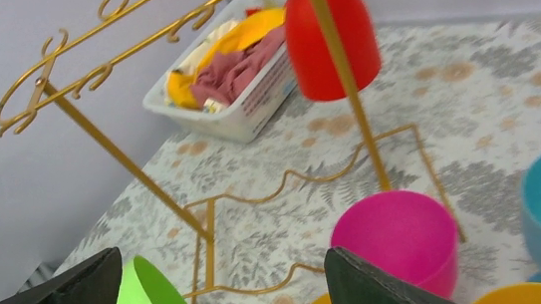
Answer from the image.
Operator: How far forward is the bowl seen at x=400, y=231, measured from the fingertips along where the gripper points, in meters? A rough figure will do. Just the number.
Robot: 0.11
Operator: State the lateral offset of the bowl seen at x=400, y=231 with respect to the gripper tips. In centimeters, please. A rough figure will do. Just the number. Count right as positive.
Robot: +14
